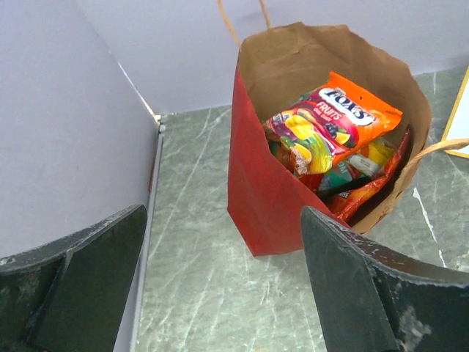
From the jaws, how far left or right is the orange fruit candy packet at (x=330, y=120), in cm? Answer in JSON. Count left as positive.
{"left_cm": -12.2}
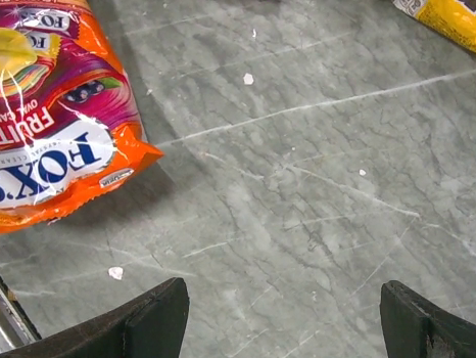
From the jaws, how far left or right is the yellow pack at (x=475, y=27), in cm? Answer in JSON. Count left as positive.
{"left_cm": -10.3}
